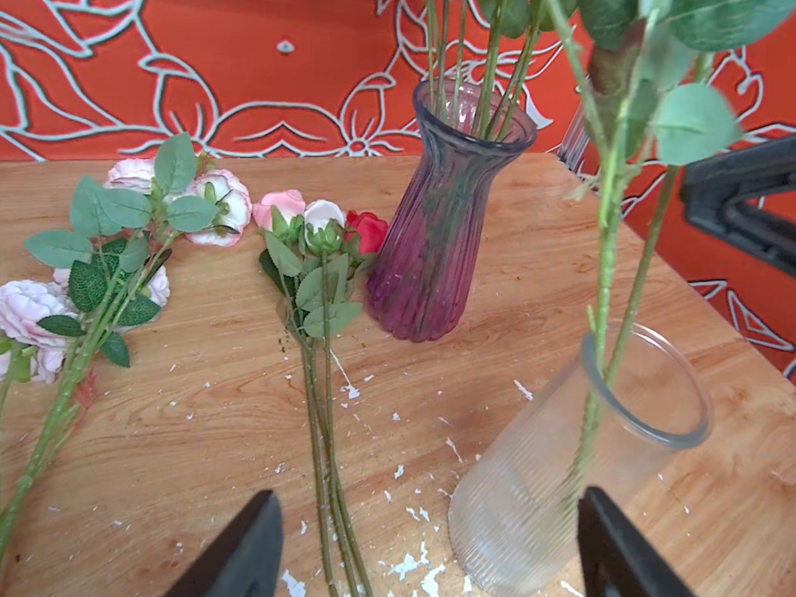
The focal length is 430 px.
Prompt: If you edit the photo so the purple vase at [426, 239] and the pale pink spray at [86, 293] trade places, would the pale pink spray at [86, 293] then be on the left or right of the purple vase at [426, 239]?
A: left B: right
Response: B: right

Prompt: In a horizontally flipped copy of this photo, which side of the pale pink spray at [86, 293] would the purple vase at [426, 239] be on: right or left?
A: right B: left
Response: B: left

